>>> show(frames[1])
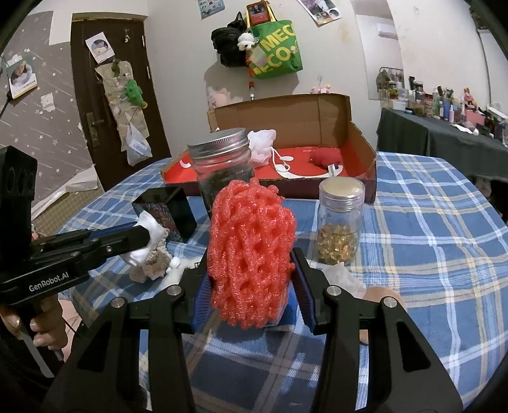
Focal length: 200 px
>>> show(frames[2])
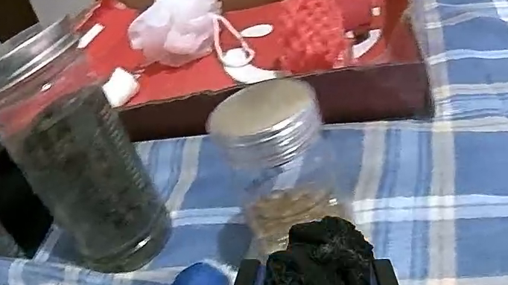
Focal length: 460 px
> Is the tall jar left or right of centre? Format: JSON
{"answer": "left"}
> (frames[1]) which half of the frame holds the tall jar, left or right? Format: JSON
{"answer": "right"}
